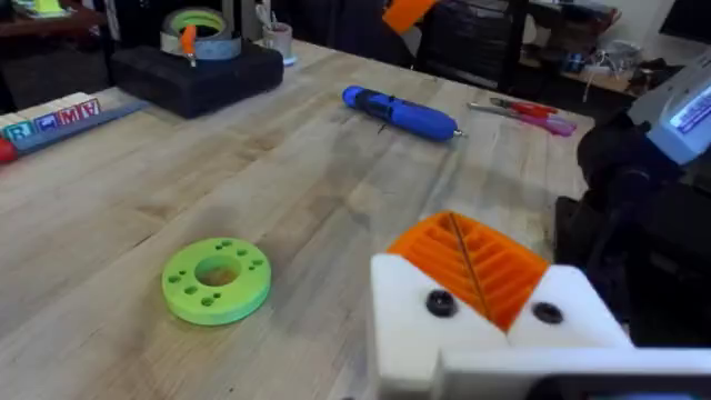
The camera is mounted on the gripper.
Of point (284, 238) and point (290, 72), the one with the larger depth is point (290, 72).
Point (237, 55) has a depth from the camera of 686 mm.
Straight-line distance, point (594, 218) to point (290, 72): 629 mm.
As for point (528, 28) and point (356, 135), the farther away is point (528, 28).
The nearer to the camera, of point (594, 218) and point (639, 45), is point (594, 218).
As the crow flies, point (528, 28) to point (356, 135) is 1602 mm.
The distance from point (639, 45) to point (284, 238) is 2334 mm.
